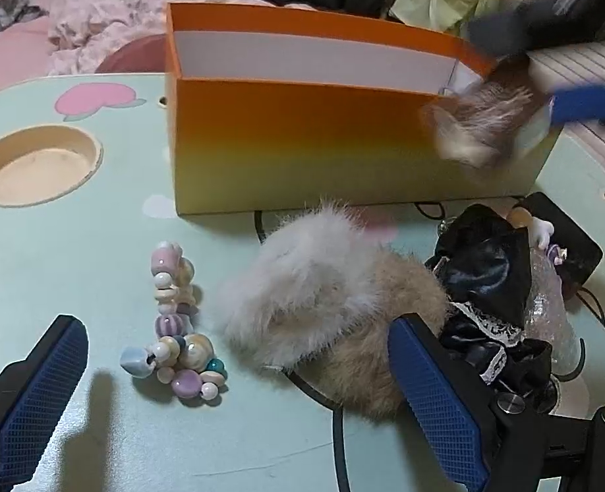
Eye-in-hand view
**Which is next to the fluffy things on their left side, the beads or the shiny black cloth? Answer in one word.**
Beads

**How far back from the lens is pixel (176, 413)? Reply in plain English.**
Pixel (176, 413) lies at roughly 11.7cm from the camera.

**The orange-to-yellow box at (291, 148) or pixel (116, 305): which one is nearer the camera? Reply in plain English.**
For the orange-to-yellow box at (291, 148) versus pixel (116, 305), closer to the camera is pixel (116, 305).

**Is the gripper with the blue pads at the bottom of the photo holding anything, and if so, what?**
No, it's holding nothing

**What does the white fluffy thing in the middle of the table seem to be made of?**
It seems to be made of fur, either real or fake.

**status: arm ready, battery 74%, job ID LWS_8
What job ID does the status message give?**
The job ID is LWS_8.

